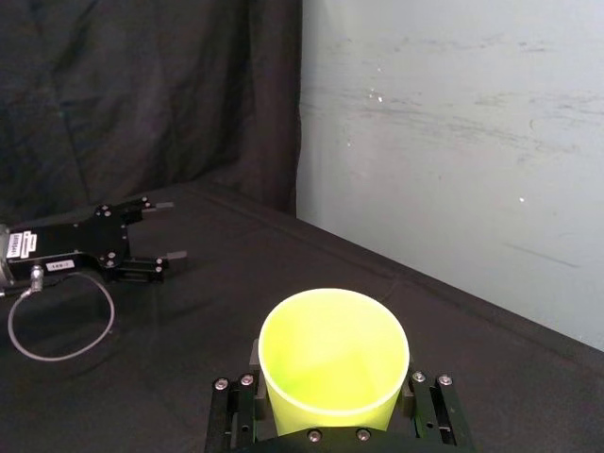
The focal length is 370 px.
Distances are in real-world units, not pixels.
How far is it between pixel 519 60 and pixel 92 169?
2.605ft

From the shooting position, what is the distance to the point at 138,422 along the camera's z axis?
31.7cm

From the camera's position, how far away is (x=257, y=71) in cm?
83.3

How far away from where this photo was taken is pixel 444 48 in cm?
65.4

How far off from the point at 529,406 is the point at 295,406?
0.294 metres

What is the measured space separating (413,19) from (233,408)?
741 millimetres

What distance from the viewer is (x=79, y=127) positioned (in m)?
0.703

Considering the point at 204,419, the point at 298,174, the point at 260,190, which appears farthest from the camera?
the point at 298,174

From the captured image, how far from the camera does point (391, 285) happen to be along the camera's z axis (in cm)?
49.0

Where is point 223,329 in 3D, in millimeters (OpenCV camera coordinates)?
(-94, 110, 420)

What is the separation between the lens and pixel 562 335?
402 mm

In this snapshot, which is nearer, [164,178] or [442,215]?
[442,215]

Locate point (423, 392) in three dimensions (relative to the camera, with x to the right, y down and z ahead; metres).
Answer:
(0.047, 0.065, 0.150)

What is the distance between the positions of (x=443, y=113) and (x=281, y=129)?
34.1 cm

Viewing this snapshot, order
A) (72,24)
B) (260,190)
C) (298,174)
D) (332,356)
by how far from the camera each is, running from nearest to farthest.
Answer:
(332,356), (72,24), (260,190), (298,174)

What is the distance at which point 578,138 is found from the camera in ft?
1.807

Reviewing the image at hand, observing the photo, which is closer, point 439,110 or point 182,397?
point 182,397

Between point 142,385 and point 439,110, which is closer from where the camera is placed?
point 142,385

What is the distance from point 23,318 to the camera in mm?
440

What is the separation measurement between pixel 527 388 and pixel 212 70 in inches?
30.78

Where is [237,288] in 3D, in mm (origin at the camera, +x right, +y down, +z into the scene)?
(-91, 74, 492)

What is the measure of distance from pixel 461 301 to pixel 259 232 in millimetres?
334

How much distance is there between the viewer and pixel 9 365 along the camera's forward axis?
0.375 meters
